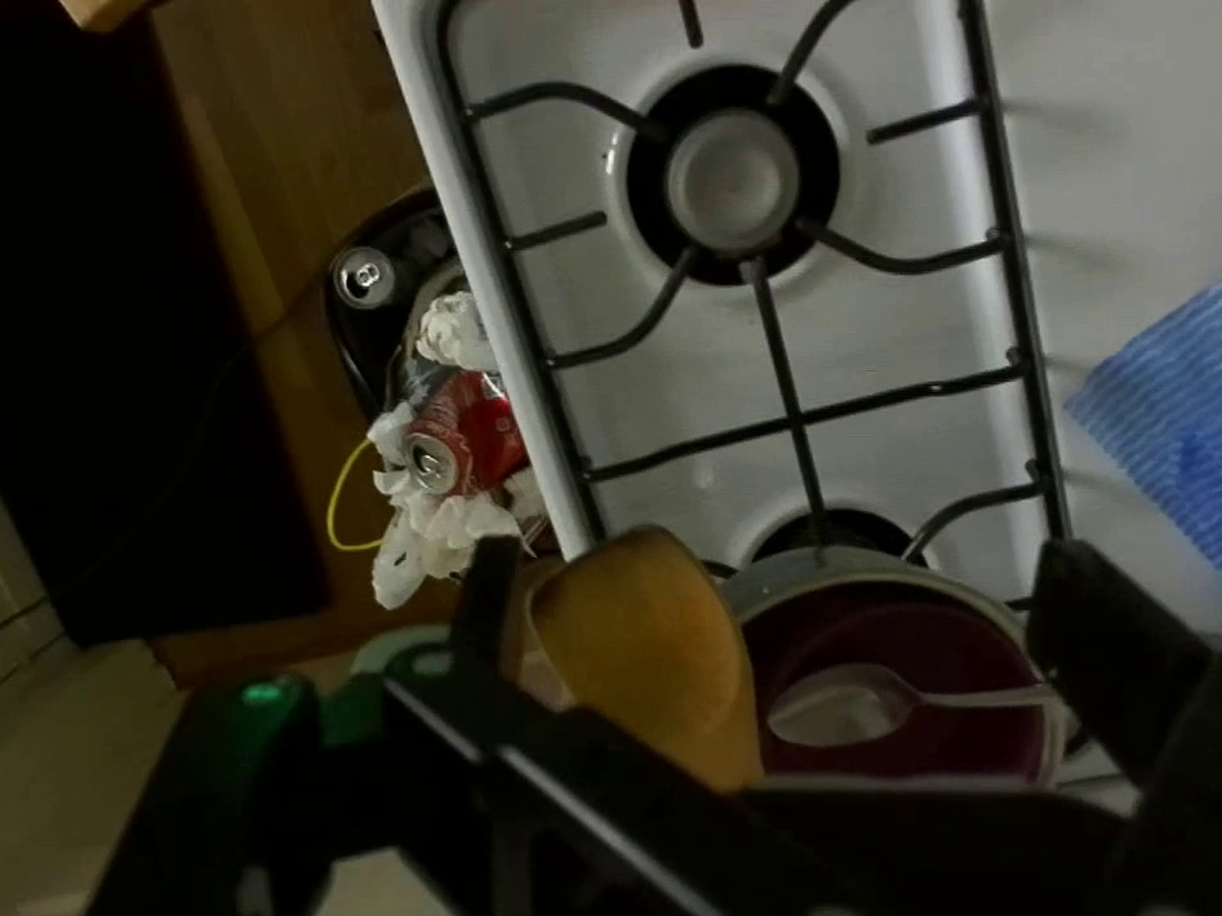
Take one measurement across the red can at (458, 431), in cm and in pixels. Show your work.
Actual size ≈ 9.1 cm
Endpoints: (442, 384), (479, 491)
Apparent size = √((479 - 442)² + (491 - 384)²) = 113 px
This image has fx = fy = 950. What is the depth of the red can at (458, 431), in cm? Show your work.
Depth = focal length × actual size / apparent size = 950 × 9.1 / 113 = 76.5 cm
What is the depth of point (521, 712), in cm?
10.0
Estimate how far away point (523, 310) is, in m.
0.472
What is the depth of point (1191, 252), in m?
0.425
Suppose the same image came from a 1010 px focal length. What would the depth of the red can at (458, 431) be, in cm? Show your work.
Depth = focal length × actual size / apparent size = 1010 × 9.1 / 113 = 81.3 cm
